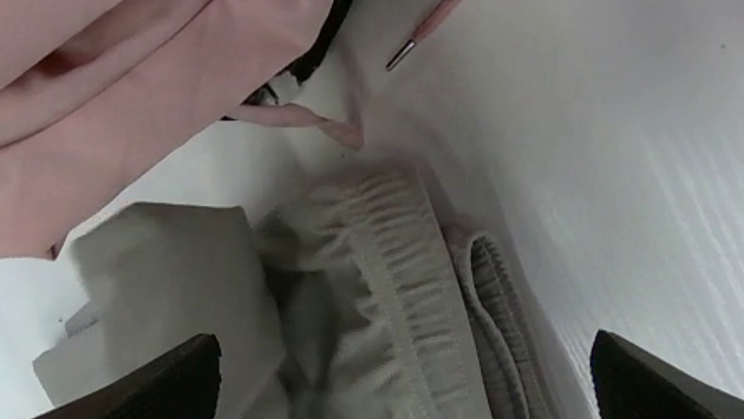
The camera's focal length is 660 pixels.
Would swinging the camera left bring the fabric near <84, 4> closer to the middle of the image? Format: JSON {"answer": "yes"}
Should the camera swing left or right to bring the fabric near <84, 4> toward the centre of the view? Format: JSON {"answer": "left"}
